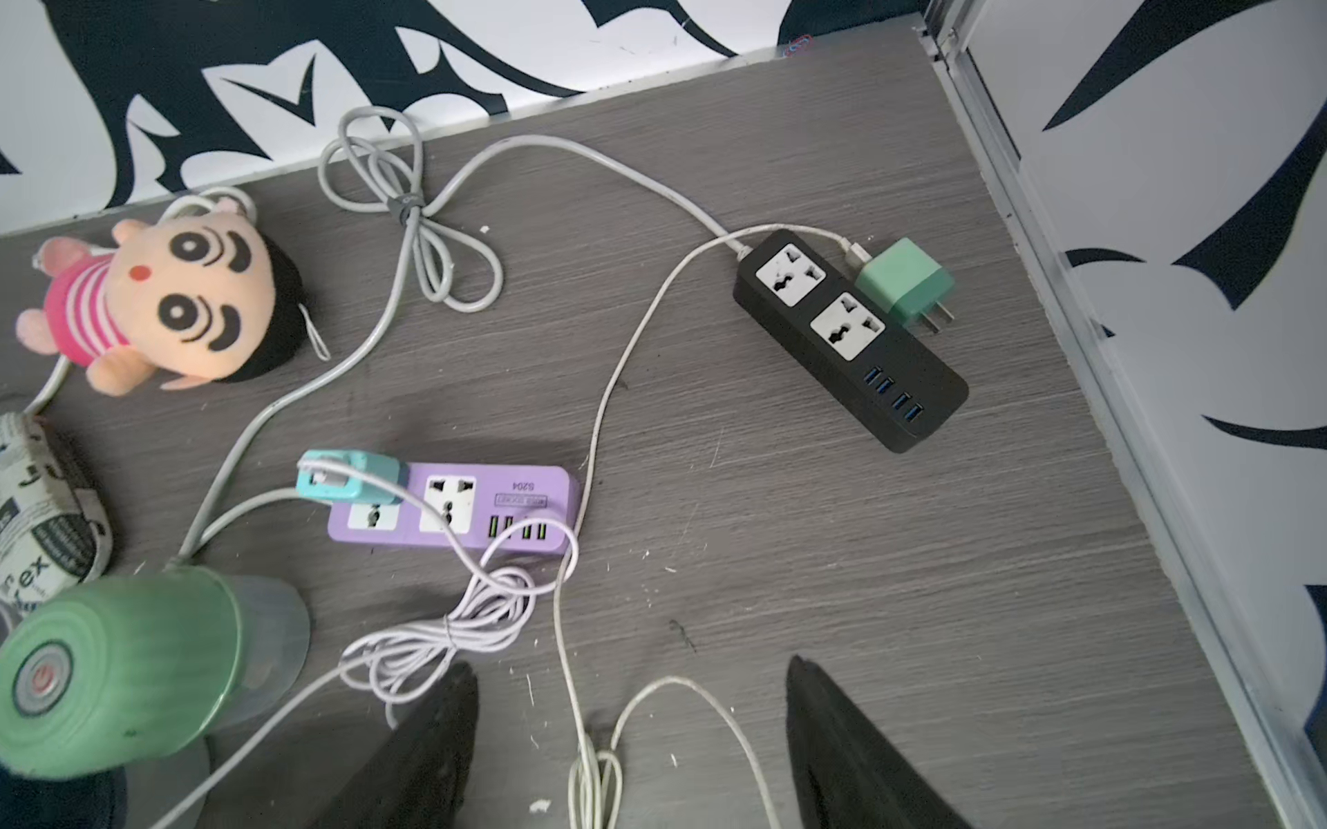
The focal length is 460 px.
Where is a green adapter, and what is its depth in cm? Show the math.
Pixel: (905, 280)
Edges: (876, 256), (950, 320)
Apparent size = sqrt((950 - 876)**2 + (320 - 256)**2) = 98 px
Actual size ~ 6.8 cm
Distance from the camera = focal length * actual size / apparent size = 460 * 6.8 / 98 = 31.9 cm
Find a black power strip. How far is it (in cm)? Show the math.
Pixel: (854, 337)
Edges: (753, 249), (938, 426)
Apparent size = sqrt((938 - 753)**2 + (426 - 249)**2) = 256 px
Actual size ~ 15.8 cm
Distance from the camera = focal length * actual size / apparent size = 460 * 15.8 / 256 = 28.4 cm
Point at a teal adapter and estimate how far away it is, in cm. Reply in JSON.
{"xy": [343, 485], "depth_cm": 26.0}
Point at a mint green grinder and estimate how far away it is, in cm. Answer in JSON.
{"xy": [123, 681], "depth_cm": 20.3}
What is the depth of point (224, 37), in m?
0.370
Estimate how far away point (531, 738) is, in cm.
27.9
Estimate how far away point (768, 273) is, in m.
0.317
